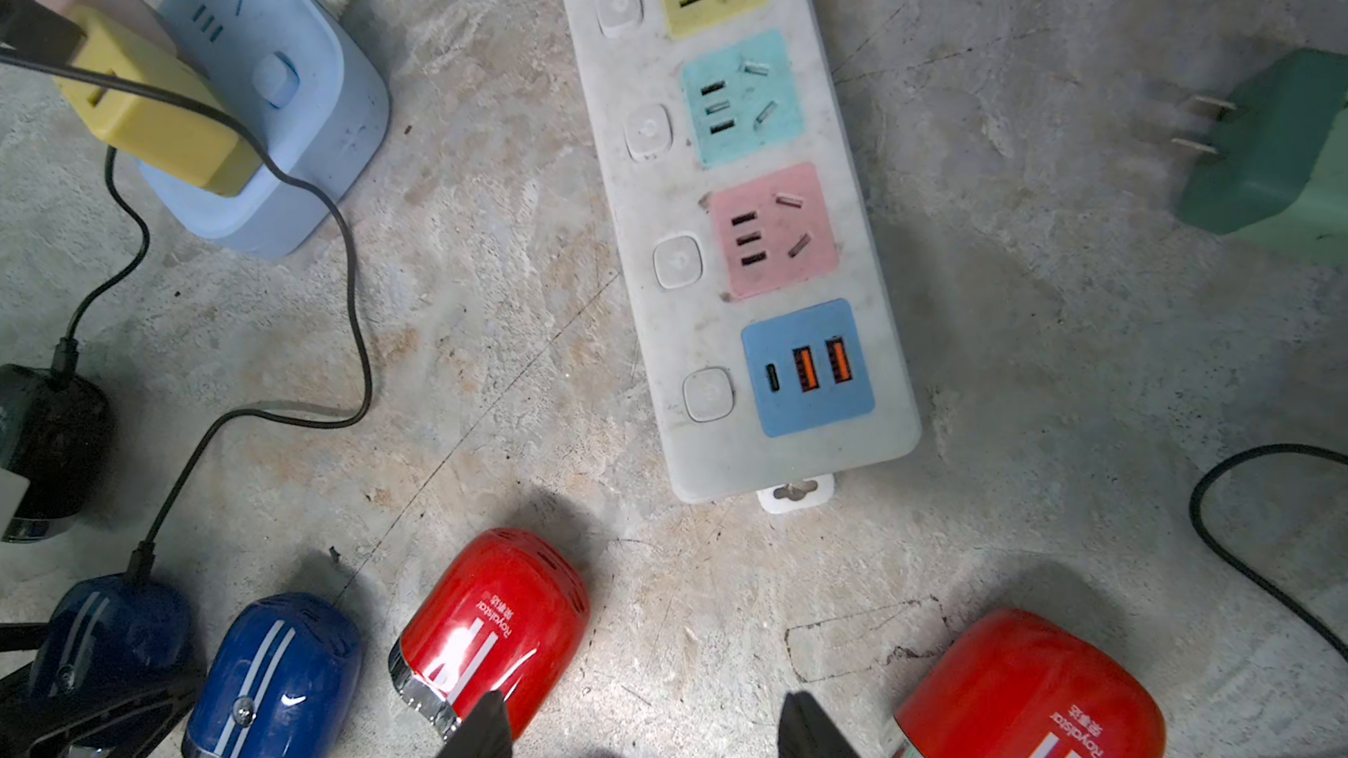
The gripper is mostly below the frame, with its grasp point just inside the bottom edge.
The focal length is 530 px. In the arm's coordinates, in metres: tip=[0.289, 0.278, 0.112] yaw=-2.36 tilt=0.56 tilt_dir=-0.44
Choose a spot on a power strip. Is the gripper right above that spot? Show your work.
Power strip: at (720, 459)
Spot straight below the gripper: (697, 585)
Offset right in the picture ≈ 0.010 m
Offset up in the picture ≈ 0.045 m
Picture right, in the arm's axes = (cos(yaw), sin(yaw)) = (cos(-2.36), sin(-2.36)) = (-0.710, -0.704)
Picture up, in the arm's axes = (-sin(yaw), cos(yaw)) = (0.704, -0.710)
Move = offset right · picture right + offset up · picture up = 0.010 · (-0.710, -0.704) + 0.045 · (0.704, -0.710) = (0.025, -0.039) m
Goal = tip + move = (0.289, 0.278) + (0.025, -0.039) = (0.314, 0.239) m
Length of the move = √(0.025² + (-0.039)²) = 0.046 m
Lined up (within 0.02 m)? 0.046 ≥ 0.02, so no
